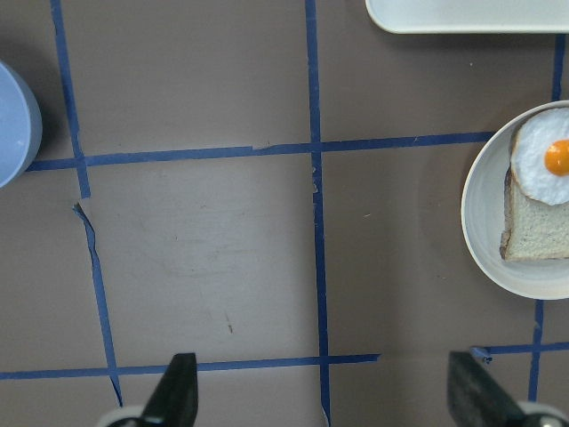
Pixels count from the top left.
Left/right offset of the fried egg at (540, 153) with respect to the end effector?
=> right 227 mm
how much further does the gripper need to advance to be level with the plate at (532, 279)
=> about 276 mm
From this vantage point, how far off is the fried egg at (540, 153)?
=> about 391 mm
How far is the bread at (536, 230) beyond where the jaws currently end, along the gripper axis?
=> about 261 mm
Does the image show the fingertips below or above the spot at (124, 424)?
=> above
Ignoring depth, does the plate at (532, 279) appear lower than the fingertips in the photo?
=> no
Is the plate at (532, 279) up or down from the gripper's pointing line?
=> down
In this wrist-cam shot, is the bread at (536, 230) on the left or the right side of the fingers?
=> right
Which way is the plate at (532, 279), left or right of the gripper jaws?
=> right
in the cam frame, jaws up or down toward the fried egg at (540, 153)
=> up
